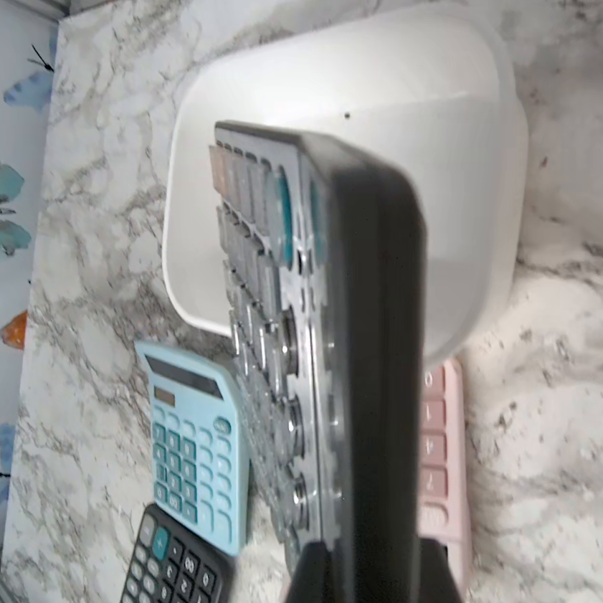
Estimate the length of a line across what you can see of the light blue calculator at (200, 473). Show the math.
Actual span ≈ 14.8 cm
Edges: (186, 351), (209, 543)
Span in pixels = √((209 − 186)² + (543 − 351)²) = 193 px
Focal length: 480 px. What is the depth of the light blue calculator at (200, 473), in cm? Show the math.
Depth = focal length × actual span / span in pixels = 480 × 14.8 / 193 = 36.8 cm
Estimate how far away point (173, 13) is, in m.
0.459
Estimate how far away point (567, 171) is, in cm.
24.6
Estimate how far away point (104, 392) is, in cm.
51.3
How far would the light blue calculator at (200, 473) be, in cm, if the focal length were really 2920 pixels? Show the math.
Depth = focal length × actual span / span in pixels = 2920 × 14.8 / 193 = 223.9 cm
